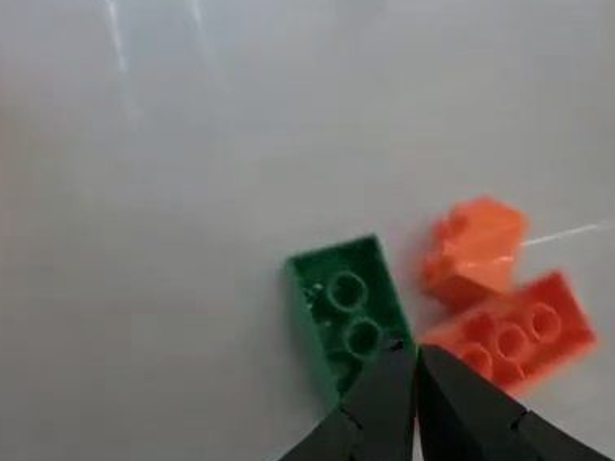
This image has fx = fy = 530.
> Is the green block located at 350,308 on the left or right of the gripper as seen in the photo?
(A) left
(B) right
A
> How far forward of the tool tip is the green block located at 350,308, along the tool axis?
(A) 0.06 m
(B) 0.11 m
A
